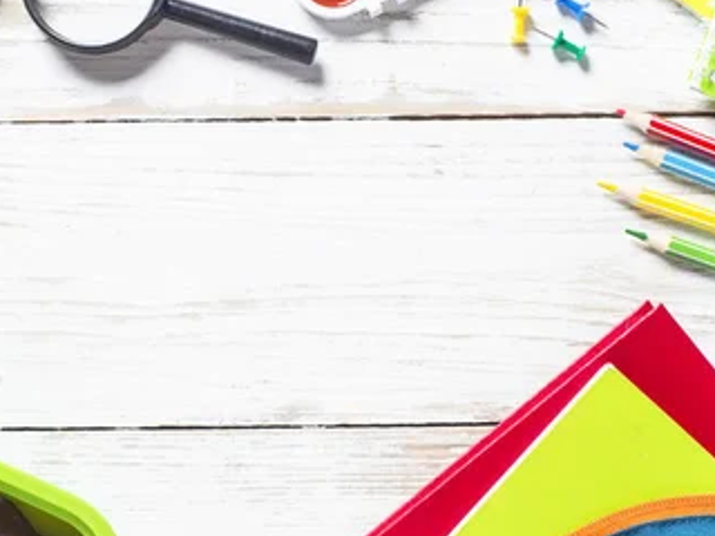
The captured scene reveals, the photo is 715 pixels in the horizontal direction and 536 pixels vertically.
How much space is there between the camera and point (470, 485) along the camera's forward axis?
0.68 meters

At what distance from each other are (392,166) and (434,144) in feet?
0.09

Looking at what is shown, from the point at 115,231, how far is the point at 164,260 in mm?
32

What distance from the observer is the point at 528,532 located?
66 cm

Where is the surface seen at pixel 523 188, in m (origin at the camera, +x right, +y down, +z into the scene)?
(0.09, -0.04, 0.77)

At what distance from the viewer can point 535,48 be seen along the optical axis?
77 centimetres

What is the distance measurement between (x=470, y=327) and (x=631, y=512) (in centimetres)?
15

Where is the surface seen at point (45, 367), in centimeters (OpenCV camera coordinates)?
(-17, 6, 74)

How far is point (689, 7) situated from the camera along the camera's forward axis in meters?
0.77

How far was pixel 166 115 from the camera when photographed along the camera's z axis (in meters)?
0.76

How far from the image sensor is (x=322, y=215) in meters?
0.76

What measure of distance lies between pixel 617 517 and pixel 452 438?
0.12 m

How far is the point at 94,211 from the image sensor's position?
2.47 feet

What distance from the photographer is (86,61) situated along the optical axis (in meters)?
0.76

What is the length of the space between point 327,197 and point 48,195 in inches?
6.2

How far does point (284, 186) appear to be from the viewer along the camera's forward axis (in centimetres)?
76

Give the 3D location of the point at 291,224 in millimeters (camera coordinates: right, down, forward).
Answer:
(-37, -24, 758)
